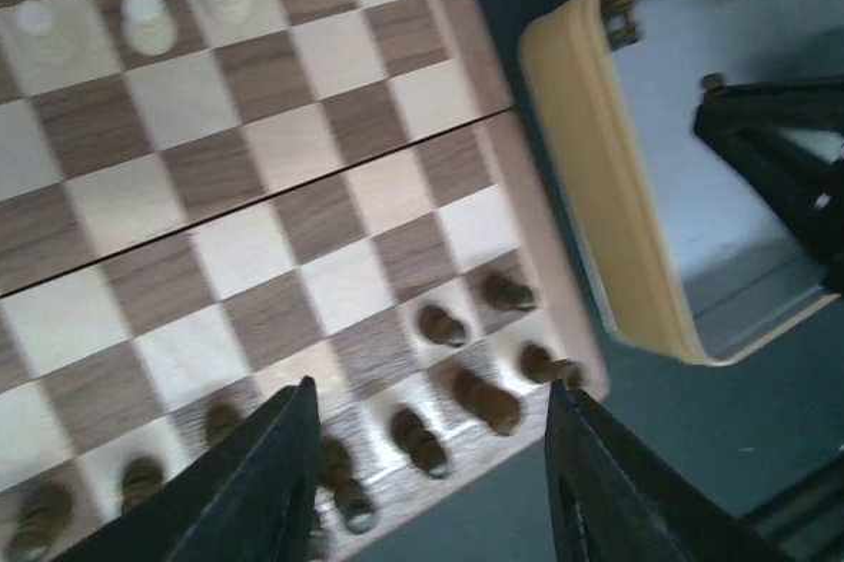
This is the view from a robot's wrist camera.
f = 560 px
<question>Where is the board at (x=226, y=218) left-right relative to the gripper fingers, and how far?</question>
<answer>7.7 centimeters left.</answer>
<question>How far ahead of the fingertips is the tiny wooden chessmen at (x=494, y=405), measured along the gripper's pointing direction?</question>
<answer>8.9 centimeters.</answer>
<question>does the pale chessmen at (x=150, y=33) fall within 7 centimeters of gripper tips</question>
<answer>Nope.</answer>
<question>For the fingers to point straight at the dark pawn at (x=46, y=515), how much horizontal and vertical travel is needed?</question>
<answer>12.0 centimeters left, then 8.5 centimeters down.</answer>
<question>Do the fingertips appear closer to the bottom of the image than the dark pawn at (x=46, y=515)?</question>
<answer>Nope.</answer>
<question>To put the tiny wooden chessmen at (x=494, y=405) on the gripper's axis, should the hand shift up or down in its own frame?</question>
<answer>Down.</answer>
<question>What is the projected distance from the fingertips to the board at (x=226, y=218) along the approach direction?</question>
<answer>11.2 centimeters.</answer>
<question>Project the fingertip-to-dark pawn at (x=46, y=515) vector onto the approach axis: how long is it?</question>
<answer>4.2 centimeters.</answer>
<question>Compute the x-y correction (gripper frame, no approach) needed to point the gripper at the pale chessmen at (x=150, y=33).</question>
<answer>9.5 centimeters left, then 4.8 centimeters up.</answer>
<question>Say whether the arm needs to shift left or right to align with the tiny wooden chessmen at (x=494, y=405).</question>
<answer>Right.</answer>
